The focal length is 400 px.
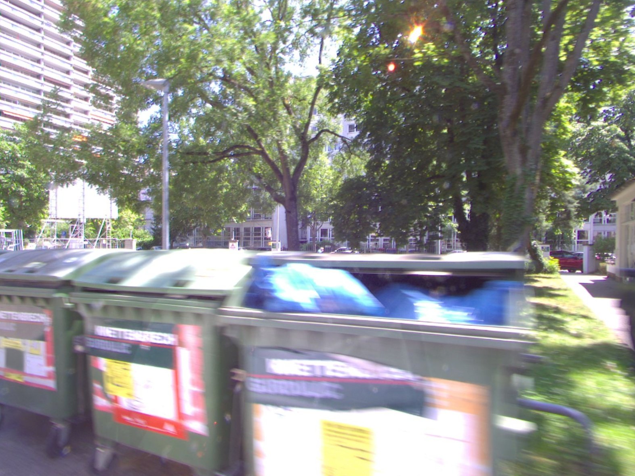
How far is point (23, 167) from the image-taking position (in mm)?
32099

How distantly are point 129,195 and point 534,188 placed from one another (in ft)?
44.2

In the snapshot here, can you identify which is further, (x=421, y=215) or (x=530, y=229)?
(x=421, y=215)

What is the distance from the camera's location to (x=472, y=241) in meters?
16.2

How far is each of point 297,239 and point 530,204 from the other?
290 inches

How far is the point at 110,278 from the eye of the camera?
245 centimetres

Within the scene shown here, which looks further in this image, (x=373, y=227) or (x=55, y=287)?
(x=373, y=227)

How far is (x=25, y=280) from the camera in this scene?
2.80 meters

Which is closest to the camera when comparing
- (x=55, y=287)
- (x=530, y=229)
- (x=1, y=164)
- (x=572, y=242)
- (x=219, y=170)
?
(x=55, y=287)

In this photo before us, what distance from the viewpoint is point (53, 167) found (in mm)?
10696

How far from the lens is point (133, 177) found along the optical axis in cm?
1317

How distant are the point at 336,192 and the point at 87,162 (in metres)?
12.5

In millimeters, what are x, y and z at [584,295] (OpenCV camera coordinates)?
(8772, 1836, 13495)

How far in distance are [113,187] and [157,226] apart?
41460 mm

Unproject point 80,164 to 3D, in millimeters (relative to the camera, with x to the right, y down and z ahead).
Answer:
(-6078, -1818, 9906)

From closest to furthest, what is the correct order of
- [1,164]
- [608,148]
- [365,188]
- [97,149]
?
1. [97,149]
2. [365,188]
3. [608,148]
4. [1,164]

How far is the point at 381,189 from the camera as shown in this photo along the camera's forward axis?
17.6 metres

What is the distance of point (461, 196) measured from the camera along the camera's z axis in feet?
54.5

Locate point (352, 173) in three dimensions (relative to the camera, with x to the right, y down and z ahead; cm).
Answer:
(188, -343, 2211)

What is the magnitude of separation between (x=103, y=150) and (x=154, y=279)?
424 inches

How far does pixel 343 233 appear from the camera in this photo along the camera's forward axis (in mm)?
18422

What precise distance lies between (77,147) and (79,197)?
68.3 ft

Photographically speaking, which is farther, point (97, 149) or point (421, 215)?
point (421, 215)
